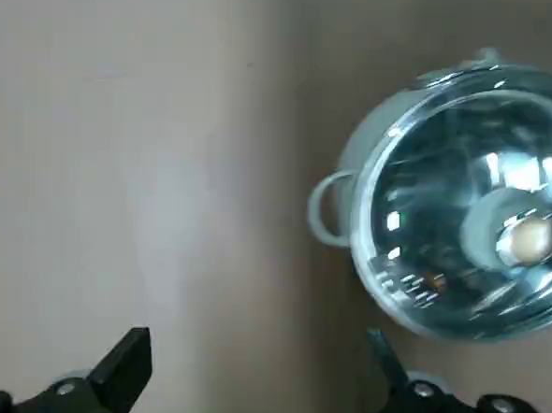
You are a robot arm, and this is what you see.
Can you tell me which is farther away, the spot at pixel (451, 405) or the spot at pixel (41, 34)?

The spot at pixel (41, 34).

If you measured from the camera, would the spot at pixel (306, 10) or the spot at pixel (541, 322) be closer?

The spot at pixel (541, 322).

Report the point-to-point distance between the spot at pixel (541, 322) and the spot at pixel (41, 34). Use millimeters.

Around 608 mm.

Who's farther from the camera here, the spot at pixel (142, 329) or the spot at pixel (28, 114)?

The spot at pixel (28, 114).

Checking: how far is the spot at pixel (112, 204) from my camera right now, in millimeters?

Around 460 mm.

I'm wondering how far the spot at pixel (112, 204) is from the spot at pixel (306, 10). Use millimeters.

Around 325 mm.

